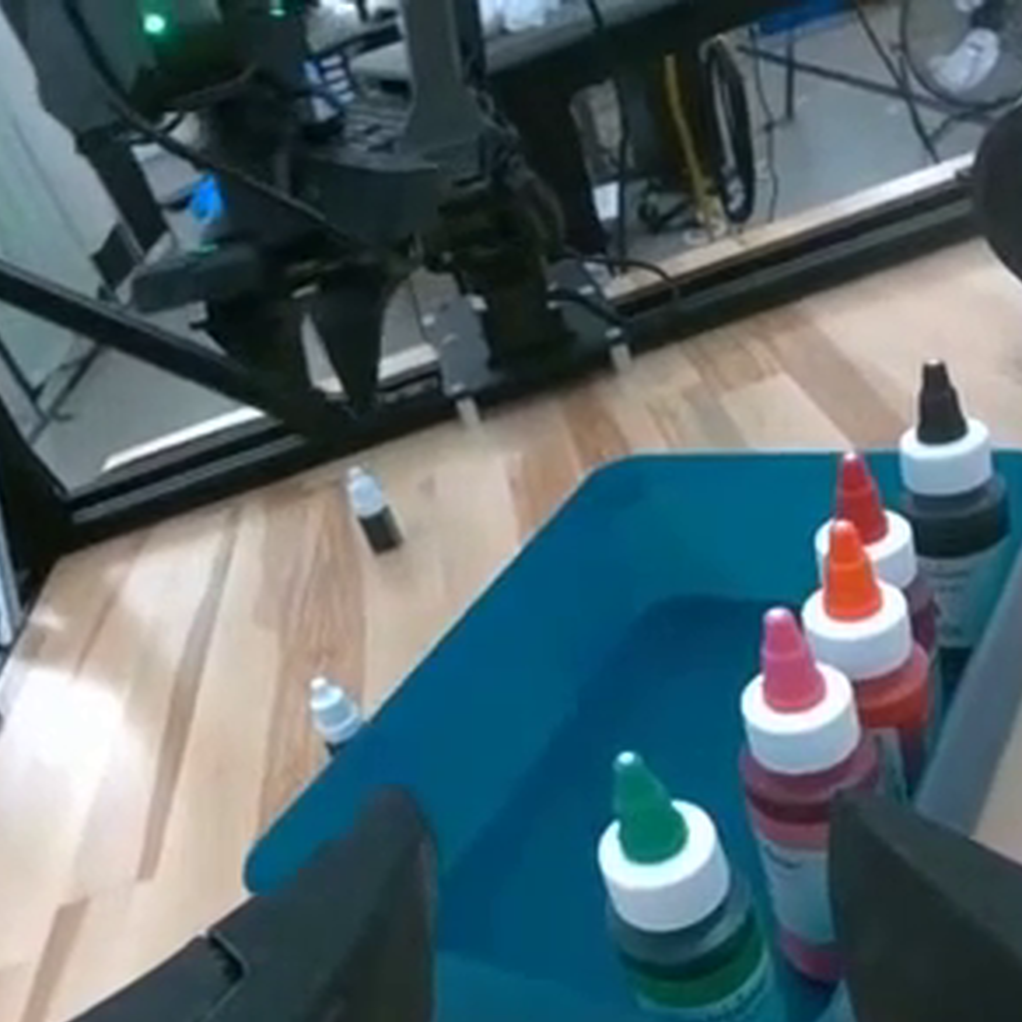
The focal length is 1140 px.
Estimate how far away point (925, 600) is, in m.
0.337
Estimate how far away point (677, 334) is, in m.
0.773
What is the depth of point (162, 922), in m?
0.443
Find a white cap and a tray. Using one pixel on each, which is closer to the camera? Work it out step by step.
White cap: at (666, 894), depth ≈ 24.9 cm
Tray: at (586, 666), depth ≈ 47.9 cm
Depths: 24.9 < 47.9
Closer to the camera: white cap
